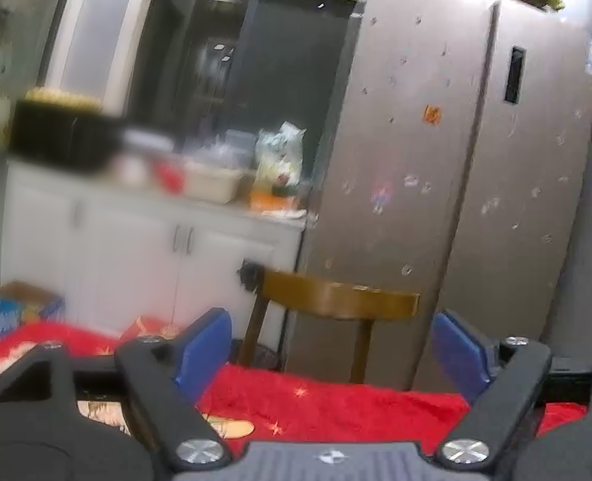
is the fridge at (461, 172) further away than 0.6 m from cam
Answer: Yes.
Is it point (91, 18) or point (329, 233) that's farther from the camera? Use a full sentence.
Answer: Of point (91, 18) and point (329, 233), the more remote from the camera is point (91, 18).
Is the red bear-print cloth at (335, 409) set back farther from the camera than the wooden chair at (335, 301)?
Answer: No.
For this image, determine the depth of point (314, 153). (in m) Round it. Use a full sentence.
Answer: The depth of point (314, 153) is 2.0 m.
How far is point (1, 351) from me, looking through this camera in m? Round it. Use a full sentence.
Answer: Point (1, 351) has a depth from the camera of 0.4 m.
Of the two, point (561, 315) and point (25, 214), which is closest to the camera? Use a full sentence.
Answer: Of point (25, 214) and point (561, 315), the one nearer the lens is point (561, 315).
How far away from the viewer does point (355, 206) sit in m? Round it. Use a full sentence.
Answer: The distance from the camera to point (355, 206) is 1.4 m.
